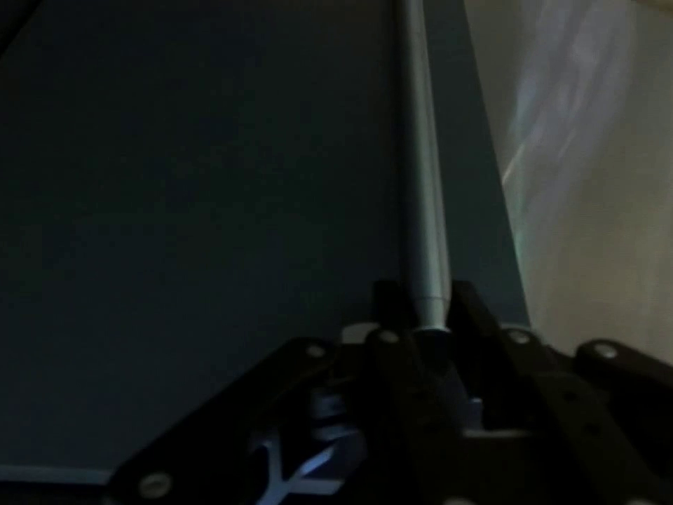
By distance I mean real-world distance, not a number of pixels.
How far does point 530,216 sit from point 514,128? Round it. Spell it out.
Answer: Eleven centimetres
How far does point 622,149 sit from point 589,109? Round it. Spell it out.
Answer: Six centimetres
How far does point 565,332 sit from point 510,43? Round it. Spell it out.
Answer: Thirty-seven centimetres
